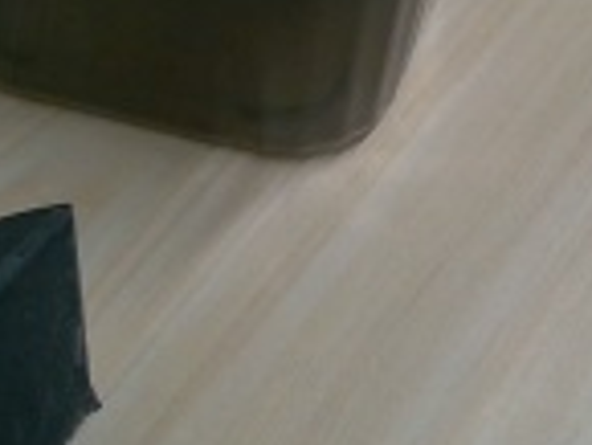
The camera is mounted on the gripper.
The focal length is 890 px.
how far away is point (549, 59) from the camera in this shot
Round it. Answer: 24 centimeters from the camera.
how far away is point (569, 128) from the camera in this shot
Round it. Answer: 23 centimeters from the camera.
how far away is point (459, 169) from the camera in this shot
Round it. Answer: 22 centimeters from the camera.
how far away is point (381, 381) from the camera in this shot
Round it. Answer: 18 centimeters from the camera.
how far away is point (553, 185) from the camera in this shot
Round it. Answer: 22 centimeters from the camera.
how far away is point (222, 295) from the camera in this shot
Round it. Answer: 20 centimeters from the camera.
